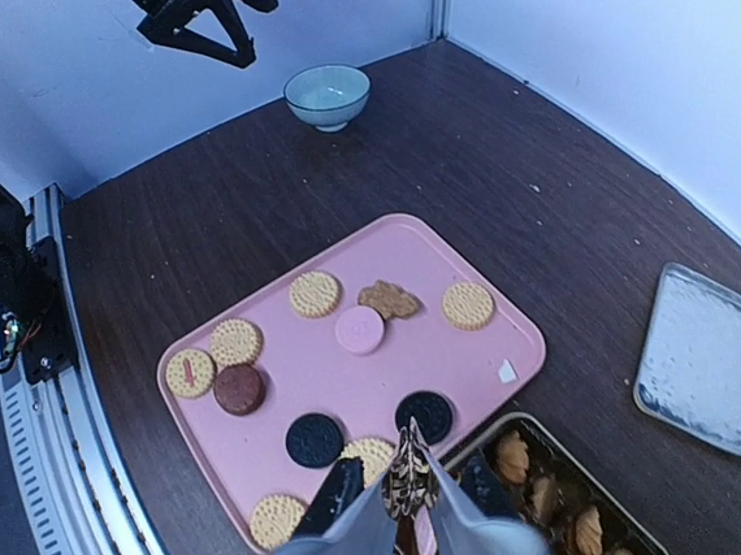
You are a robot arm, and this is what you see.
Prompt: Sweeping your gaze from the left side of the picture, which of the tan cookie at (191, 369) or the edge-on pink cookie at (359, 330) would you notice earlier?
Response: the tan cookie

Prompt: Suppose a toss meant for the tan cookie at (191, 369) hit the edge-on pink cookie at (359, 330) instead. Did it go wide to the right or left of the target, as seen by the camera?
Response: right

